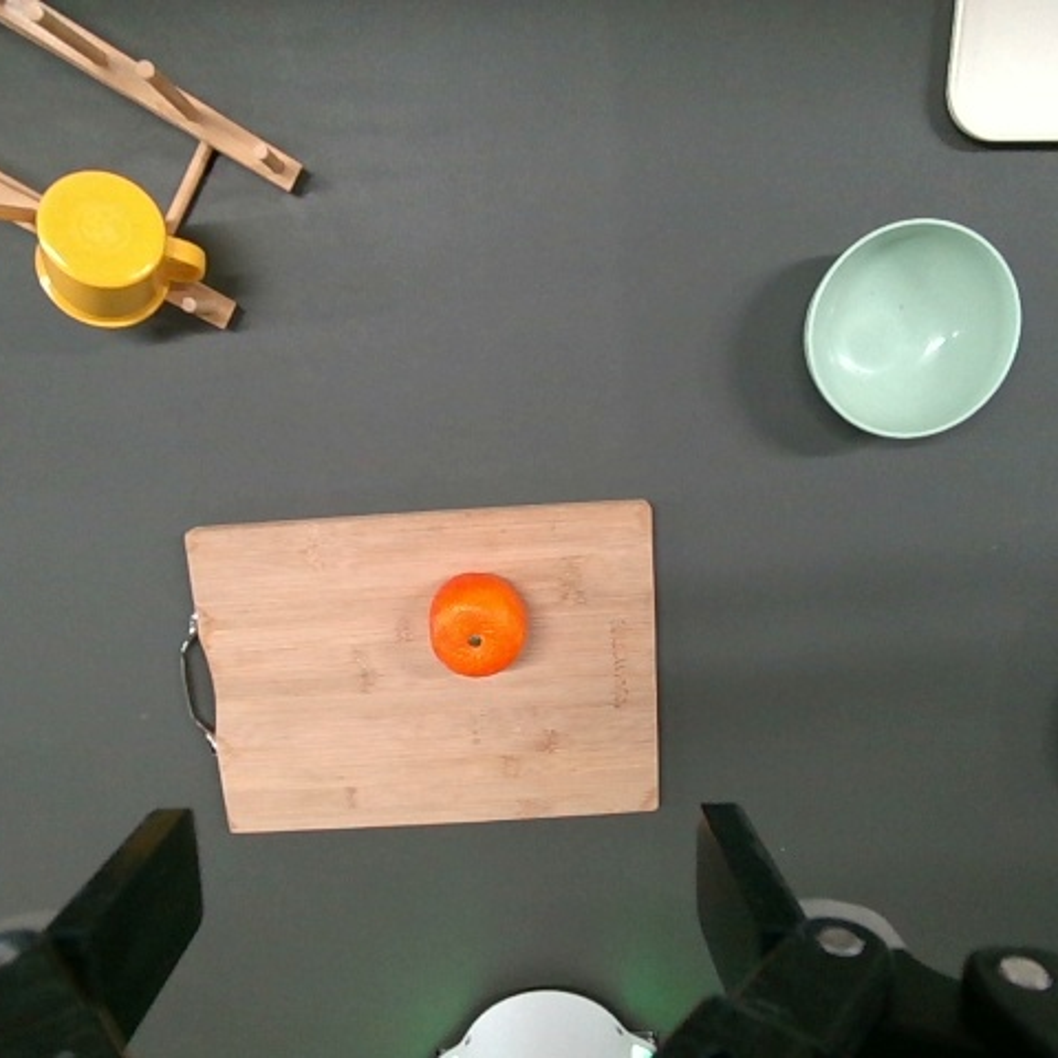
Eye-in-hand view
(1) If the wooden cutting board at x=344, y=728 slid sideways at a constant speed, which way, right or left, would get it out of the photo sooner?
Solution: Left.
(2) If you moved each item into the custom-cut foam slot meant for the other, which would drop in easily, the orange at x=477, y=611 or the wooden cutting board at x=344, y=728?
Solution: The orange.
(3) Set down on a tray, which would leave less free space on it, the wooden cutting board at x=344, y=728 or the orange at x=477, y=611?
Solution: The wooden cutting board.
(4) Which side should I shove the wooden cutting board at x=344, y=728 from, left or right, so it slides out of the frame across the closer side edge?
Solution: Right.
